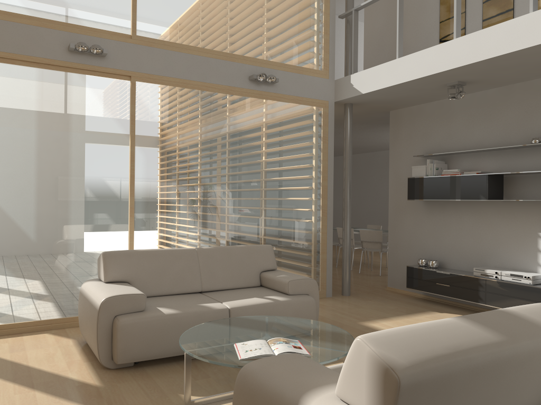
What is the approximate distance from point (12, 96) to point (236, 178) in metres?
2.51

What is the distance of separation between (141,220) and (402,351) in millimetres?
4010

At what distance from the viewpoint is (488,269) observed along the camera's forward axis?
17.7 feet

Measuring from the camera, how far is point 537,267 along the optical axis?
5.14 metres

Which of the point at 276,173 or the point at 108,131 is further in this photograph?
the point at 276,173

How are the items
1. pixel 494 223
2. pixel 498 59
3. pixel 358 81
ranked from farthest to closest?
1. pixel 358 81
2. pixel 494 223
3. pixel 498 59

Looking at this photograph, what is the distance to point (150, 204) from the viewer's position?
5178mm

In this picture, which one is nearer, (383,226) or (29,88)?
(29,88)

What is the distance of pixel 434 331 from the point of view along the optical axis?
174 cm

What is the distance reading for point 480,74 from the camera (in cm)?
500

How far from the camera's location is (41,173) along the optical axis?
15.2ft

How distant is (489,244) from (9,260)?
527 cm

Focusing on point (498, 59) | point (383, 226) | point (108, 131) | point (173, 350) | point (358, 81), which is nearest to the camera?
point (173, 350)

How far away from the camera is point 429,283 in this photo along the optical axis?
6039 mm

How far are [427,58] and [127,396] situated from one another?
14.4 ft

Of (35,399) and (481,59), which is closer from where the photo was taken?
(35,399)

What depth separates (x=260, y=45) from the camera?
19.3 feet

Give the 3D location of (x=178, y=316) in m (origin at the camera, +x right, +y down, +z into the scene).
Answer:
(-0.73, 0.90, 3.72)

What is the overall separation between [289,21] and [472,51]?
2436mm

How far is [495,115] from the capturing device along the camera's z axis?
5586mm

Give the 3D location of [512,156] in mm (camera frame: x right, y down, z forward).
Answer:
(2792, -533, 5400)

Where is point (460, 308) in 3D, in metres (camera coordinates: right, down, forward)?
(2.38, 1.33, 5.84)

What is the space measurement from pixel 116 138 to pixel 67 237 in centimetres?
114
